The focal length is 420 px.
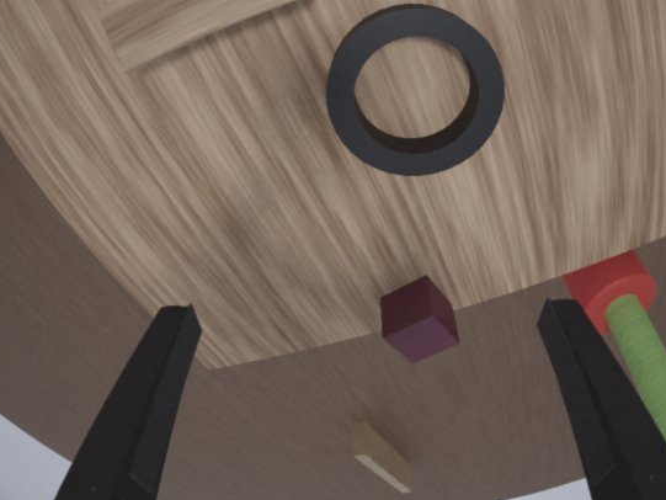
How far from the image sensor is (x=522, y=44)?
223 mm

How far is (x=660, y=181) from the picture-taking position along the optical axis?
27.7 centimetres

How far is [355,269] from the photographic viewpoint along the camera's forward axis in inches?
13.99

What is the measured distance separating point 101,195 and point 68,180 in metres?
0.036

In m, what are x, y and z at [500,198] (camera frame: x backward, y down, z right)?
(-0.301, -0.039, 0.129)

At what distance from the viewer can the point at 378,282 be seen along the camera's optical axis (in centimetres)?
36.5

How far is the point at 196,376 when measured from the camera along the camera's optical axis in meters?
1.958

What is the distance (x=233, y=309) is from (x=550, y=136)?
1.056 feet

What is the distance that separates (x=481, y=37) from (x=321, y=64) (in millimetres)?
100

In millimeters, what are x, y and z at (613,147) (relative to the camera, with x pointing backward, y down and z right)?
(-262, -77, 216)

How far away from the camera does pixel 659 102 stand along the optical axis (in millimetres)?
233

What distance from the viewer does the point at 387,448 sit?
91.47 inches

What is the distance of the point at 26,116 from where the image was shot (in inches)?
10.62

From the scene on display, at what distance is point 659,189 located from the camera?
282 mm

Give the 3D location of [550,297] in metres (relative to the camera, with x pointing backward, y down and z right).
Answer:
(-1.480, 0.198, 0.857)
